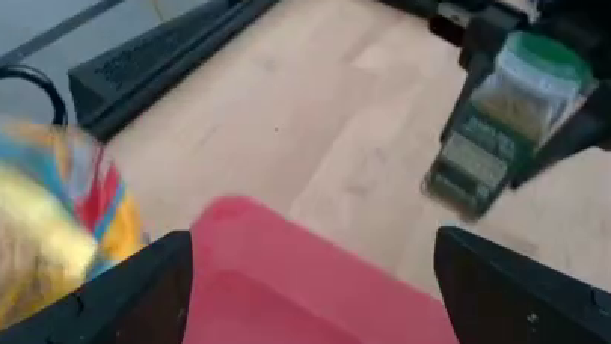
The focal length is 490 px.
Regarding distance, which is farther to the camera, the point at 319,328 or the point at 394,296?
the point at 319,328

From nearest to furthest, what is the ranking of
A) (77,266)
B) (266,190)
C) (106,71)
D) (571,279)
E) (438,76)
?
(571,279) → (77,266) → (266,190) → (438,76) → (106,71)

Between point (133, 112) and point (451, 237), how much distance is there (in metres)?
0.37

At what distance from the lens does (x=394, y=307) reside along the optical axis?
0.30 metres

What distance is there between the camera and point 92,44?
71.66 inches

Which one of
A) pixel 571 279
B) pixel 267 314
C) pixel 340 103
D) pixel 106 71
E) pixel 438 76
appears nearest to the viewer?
pixel 571 279

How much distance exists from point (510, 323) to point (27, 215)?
0.17 meters

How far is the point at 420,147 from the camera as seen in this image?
1.523ft

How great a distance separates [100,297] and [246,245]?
255 millimetres

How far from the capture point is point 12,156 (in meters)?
0.18

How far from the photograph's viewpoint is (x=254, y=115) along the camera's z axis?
0.45 meters

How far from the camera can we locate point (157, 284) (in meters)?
0.08

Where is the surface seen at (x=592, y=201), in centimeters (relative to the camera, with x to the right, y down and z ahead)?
(25.6, 2.6, 45.9)

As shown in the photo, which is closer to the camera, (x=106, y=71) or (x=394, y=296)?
(x=394, y=296)

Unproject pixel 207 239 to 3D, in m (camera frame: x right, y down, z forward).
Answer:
(-0.063, 0.043, 0.309)

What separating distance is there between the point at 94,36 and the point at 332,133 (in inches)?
67.40

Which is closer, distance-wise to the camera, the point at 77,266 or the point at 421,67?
the point at 77,266

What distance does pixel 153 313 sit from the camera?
0.08m

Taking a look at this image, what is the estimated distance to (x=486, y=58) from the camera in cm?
29.9

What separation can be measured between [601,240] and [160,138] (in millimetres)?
380

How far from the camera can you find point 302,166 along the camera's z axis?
0.42m

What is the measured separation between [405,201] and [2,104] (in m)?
1.48

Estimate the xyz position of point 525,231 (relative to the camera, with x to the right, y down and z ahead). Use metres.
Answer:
(0.180, 0.049, 0.419)
